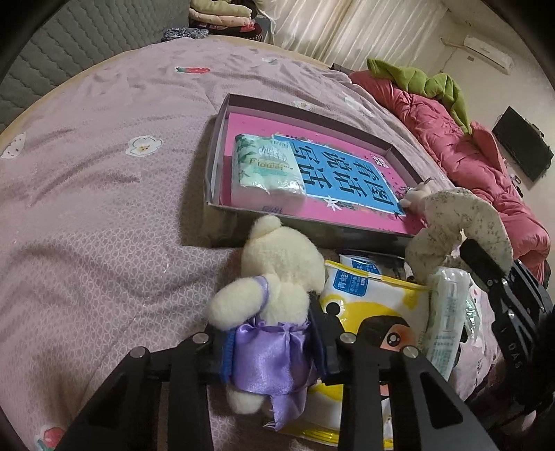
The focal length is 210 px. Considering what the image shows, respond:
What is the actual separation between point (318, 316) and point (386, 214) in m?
0.179

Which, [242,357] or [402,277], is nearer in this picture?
[242,357]

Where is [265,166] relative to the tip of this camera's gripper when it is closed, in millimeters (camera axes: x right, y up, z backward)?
(-7, 90, -17)

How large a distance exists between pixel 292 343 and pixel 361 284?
0.055m

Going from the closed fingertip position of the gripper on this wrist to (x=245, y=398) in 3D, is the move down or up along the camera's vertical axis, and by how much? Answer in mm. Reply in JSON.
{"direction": "down", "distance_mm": 30}

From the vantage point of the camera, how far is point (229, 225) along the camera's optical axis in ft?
0.398

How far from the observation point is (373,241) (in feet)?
0.506

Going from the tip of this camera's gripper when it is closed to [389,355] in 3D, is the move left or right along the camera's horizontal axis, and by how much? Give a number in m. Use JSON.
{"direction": "right", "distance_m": 0.046}

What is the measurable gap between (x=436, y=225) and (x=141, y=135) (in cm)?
28.5

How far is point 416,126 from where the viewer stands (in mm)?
693

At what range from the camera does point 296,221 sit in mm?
126

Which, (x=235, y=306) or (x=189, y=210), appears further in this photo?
(x=189, y=210)

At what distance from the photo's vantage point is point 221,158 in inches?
7.13

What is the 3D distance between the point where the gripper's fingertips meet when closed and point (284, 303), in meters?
0.036

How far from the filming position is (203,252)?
0.123 m

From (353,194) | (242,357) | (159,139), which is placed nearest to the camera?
(242,357)

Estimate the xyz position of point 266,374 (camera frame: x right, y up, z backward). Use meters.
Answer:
(-0.004, -0.054, -0.075)

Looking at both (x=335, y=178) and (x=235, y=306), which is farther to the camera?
(x=335, y=178)

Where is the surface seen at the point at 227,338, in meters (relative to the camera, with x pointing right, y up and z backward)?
(-0.020, -0.040, -0.081)

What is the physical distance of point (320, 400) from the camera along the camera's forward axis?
0.292 feet

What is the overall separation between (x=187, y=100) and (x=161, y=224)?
221mm

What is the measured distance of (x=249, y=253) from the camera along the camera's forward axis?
0.106m

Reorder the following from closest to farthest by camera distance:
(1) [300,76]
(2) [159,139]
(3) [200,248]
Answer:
1. (3) [200,248]
2. (2) [159,139]
3. (1) [300,76]

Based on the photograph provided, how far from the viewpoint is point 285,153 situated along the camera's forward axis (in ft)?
0.561

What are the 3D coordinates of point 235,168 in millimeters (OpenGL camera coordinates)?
(-30, 55, -151)

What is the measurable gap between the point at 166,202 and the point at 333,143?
0.846 feet

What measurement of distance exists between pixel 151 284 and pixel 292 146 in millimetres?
218
